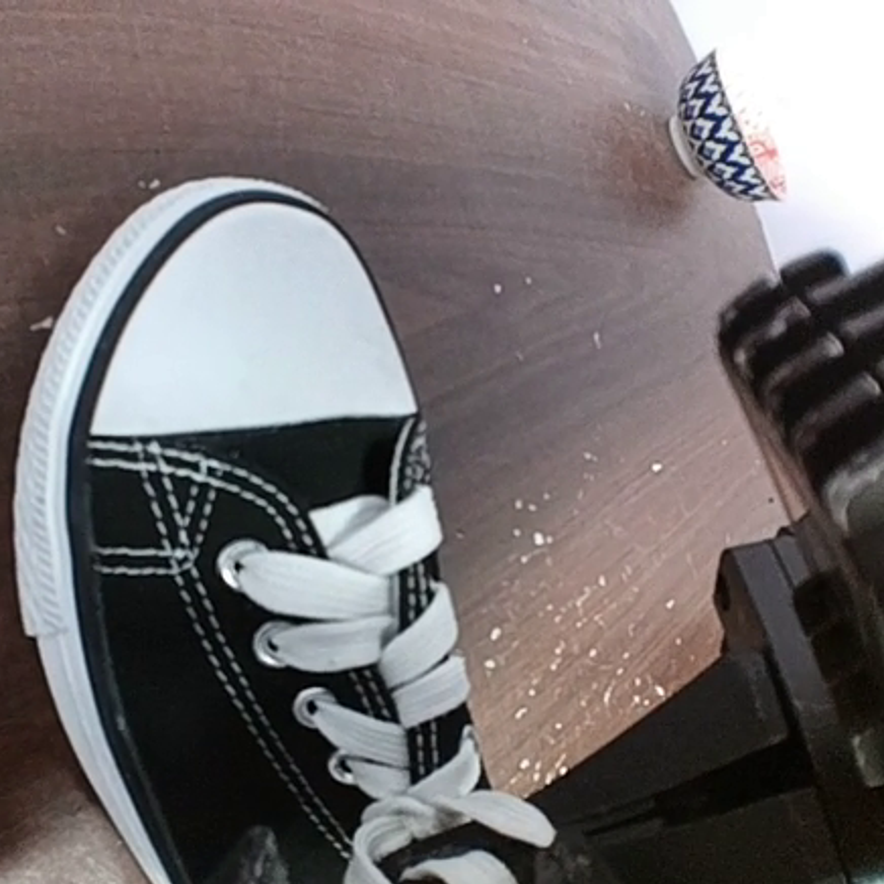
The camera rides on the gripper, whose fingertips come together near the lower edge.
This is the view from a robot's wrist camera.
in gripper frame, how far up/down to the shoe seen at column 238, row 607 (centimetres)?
2.2 centimetres up.
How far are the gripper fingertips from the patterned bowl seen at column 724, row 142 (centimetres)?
Roughly 43.2 centimetres.
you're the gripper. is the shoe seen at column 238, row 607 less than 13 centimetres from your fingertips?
Yep.
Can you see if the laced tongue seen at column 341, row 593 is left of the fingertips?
Yep.
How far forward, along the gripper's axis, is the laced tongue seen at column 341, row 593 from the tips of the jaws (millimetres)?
Roughly 41 millimetres.
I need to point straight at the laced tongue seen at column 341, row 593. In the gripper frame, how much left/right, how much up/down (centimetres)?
1.3 centimetres left; 2.3 centimetres up.
